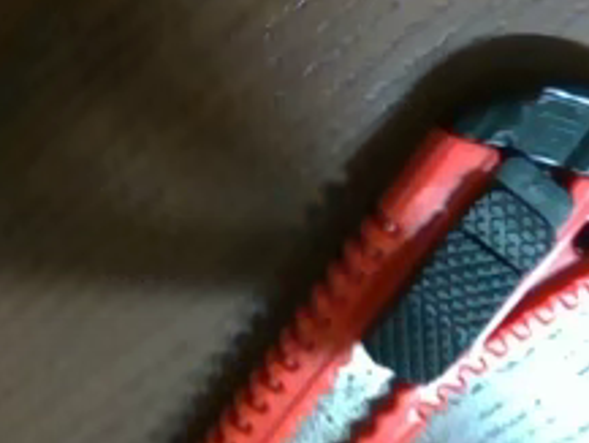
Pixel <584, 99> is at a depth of 11.9 cm.
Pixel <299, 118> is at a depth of 12.6 cm.
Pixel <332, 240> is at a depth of 13.1 cm.
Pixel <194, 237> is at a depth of 12.9 cm.
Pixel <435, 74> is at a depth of 12.6 cm.
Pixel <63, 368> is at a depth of 13.3 cm.
